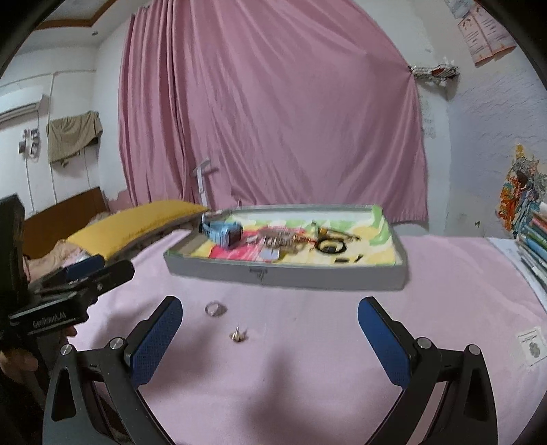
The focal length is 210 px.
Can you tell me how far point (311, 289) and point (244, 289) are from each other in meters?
0.09

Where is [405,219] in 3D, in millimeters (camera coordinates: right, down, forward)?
(861, -123, 1146)

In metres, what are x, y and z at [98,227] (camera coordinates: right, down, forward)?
(-0.664, -0.045, 0.612)

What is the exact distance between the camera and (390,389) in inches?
4.45

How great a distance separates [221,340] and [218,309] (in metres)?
0.05

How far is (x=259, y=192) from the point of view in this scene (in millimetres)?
1398

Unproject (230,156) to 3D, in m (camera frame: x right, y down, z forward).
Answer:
(-0.268, -0.554, 1.332)

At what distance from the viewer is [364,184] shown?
45.56 inches

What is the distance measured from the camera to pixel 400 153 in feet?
3.23

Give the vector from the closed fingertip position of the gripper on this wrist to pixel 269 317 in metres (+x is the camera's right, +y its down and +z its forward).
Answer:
(-0.002, 0.048, 0.086)

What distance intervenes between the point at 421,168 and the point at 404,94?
465 millimetres

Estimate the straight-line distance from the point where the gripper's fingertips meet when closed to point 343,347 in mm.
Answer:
97

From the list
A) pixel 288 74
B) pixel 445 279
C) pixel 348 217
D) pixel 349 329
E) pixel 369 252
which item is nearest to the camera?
pixel 349 329

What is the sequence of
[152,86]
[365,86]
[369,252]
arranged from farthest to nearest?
[152,86] > [365,86] > [369,252]

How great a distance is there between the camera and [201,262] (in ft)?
0.91

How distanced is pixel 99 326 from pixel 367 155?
1.33 metres

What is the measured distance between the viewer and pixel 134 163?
158.1 cm

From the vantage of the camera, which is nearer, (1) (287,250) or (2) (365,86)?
(1) (287,250)

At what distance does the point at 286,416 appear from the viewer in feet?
0.37

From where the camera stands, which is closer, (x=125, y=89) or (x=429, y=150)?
(x=429, y=150)

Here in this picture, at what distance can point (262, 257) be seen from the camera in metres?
0.33

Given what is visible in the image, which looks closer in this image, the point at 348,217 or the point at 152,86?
the point at 348,217

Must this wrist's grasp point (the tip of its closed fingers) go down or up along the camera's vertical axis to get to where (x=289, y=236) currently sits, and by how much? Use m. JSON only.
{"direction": "up", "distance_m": 0.040}

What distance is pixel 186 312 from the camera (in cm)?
23.1

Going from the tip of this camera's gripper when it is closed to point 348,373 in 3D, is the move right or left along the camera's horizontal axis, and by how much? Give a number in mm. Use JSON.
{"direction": "right", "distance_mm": 63}

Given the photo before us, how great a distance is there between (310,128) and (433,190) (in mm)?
881

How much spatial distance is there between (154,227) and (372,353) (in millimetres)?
785
